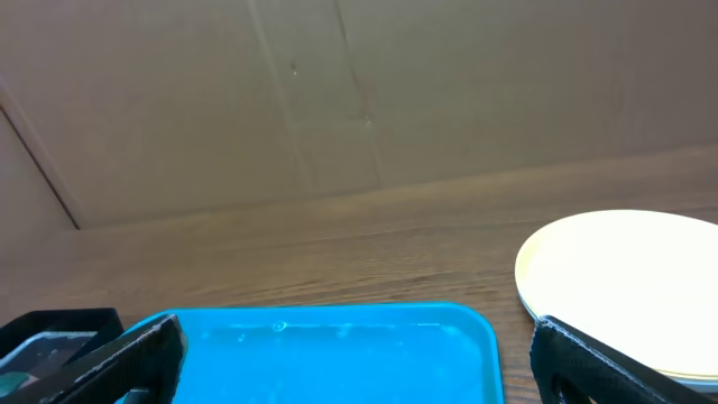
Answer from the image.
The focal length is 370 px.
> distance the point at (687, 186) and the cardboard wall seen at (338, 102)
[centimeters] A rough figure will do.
About 48 centimeters
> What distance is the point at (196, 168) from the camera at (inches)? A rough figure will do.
About 30 inches
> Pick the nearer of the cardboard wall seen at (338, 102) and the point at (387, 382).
The point at (387, 382)
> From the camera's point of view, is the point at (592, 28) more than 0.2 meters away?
Yep
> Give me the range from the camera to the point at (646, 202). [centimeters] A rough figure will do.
About 42 centimeters
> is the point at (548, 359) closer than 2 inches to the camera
Nope
